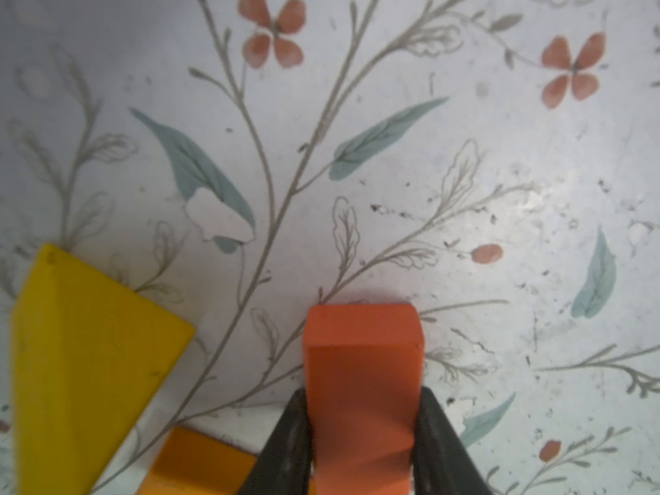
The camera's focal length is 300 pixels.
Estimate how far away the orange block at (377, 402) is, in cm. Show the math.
Actual size ≈ 2.9 cm
Opposite edges: (308, 404), (418, 402)
Size in the image = √((418 − 308)² + (404 − 402)²) = 110 px
Depth = focal length × actual size ÷ size in the image = 300 × 2.9 ÷ 110 = 7.9 cm
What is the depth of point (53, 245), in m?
0.076
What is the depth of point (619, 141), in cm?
7.0
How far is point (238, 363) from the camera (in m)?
0.092
